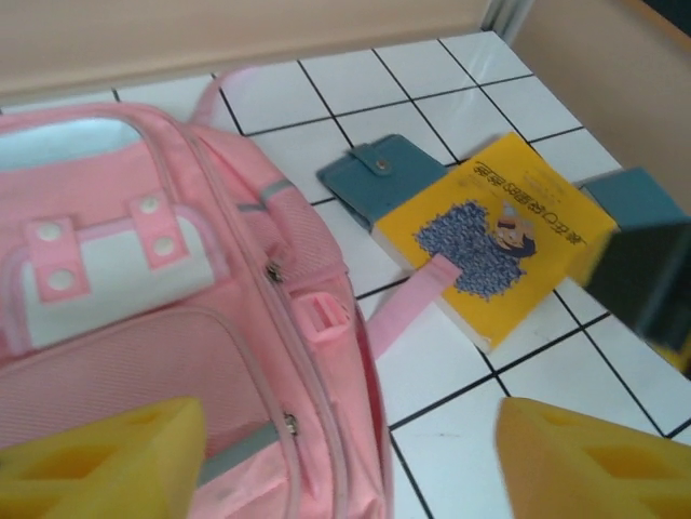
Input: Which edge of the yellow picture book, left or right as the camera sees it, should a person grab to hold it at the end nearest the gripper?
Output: Left
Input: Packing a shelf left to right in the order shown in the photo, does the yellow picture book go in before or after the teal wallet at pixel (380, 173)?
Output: After
